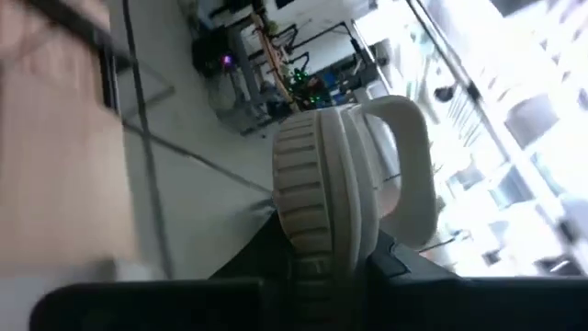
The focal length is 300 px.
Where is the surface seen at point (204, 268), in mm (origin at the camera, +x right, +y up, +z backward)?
(-667, -793, -2269)

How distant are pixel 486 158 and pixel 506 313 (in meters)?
4.493

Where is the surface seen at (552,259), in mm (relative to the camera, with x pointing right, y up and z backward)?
(3073, -1132, -3487)

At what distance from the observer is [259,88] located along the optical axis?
3.840 meters

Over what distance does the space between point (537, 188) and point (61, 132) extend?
3.415 m

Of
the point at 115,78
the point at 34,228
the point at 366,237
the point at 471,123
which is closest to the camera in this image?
the point at 366,237

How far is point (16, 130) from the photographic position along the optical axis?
40.3cm

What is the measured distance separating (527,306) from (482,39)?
11.284 ft

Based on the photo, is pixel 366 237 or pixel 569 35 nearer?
pixel 366 237

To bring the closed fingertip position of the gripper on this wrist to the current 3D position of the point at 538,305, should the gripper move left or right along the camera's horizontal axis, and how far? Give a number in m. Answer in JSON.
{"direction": "right", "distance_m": 0.019}

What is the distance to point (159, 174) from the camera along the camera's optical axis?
2224 mm

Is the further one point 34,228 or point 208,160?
point 208,160

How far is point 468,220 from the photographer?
4.040 m

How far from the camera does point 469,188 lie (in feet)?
13.449

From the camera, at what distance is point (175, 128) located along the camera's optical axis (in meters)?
2.680

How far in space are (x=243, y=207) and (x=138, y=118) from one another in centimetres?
149.4

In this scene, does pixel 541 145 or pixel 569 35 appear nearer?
pixel 569 35

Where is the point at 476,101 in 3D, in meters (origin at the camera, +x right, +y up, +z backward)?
(1.761, 0.593, -2.832)

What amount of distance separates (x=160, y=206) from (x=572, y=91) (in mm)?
3190

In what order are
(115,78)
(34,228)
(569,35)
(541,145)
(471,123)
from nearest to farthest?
(34,228) → (115,78) → (569,35) → (541,145) → (471,123)

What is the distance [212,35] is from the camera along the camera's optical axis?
12.143 ft

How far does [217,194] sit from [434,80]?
140.75 inches

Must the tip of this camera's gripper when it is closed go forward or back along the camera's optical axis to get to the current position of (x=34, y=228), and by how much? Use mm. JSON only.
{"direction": "forward", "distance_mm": 268}

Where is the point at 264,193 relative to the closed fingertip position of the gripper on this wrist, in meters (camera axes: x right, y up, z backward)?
(-0.389, -0.386, -3.962)

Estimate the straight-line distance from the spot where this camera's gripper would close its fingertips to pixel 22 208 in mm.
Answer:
440

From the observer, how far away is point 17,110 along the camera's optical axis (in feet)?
1.360

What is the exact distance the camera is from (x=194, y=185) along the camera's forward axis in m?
2.597
